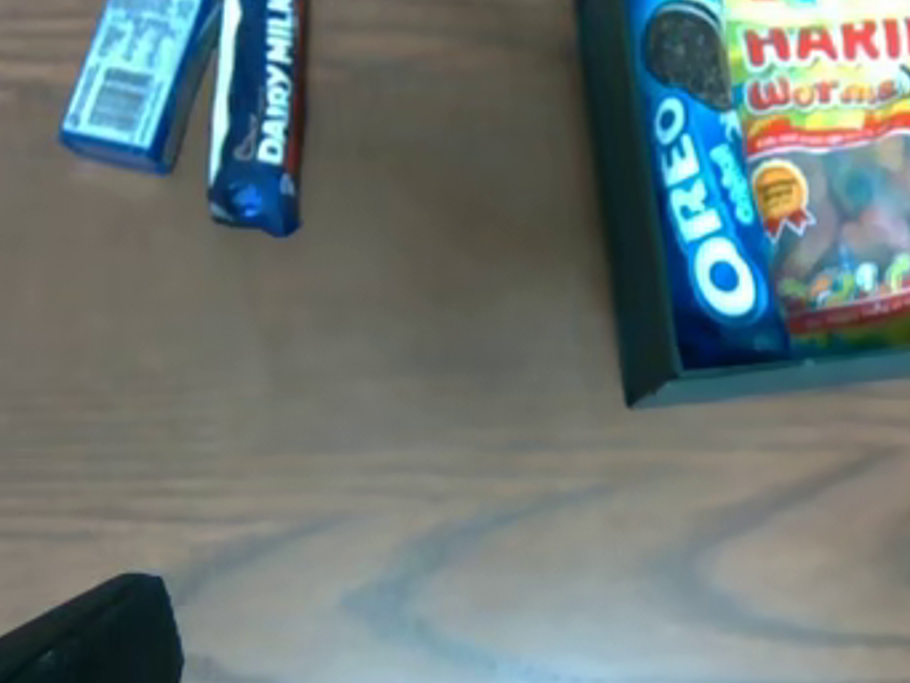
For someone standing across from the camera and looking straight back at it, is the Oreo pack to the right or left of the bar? Left.
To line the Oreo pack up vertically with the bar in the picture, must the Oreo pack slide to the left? Yes.
